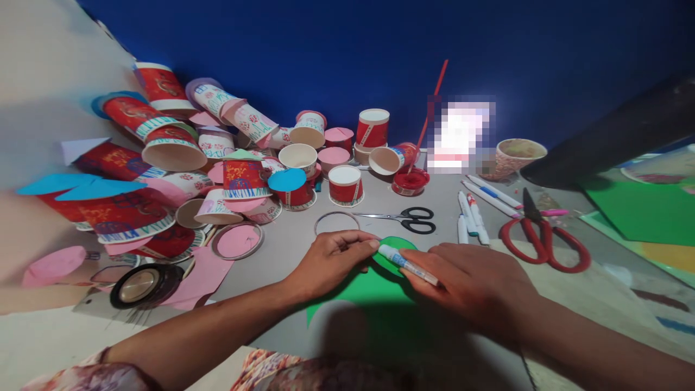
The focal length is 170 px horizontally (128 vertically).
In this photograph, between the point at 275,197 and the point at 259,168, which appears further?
the point at 275,197

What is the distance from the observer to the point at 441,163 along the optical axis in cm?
36.5

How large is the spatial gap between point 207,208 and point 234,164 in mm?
109

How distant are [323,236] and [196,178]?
0.265 m

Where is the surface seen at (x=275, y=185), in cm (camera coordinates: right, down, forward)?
(-10.6, -2.4, 28.0)

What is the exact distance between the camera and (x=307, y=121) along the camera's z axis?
31.9 cm

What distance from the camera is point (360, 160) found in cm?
39.7

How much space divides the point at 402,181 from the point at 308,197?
184mm

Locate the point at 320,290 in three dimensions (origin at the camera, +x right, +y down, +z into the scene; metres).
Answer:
(-0.021, 0.124, 0.174)

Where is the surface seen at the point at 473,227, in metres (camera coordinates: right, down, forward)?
(0.217, 0.067, 0.284)

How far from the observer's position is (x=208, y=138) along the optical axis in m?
0.315

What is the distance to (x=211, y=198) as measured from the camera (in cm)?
29.3

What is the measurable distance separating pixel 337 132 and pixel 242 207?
0.842 feet

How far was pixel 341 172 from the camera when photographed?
0.938ft

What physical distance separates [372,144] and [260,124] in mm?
212

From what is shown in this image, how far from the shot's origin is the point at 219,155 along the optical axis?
1.034ft

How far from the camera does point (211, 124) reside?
33.1cm

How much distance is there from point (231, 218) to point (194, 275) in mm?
125

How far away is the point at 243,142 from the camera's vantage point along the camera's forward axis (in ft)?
1.287
